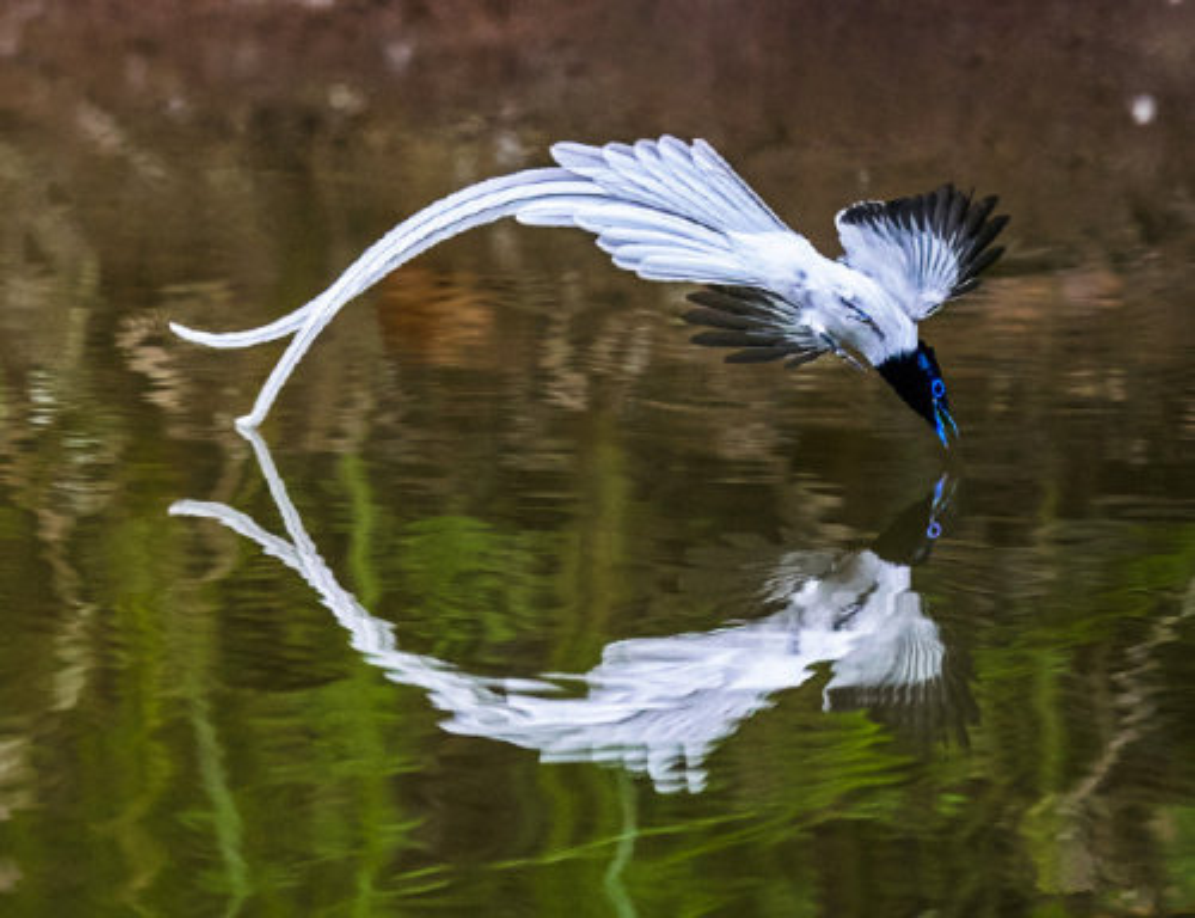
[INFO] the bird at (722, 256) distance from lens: 1.51 m
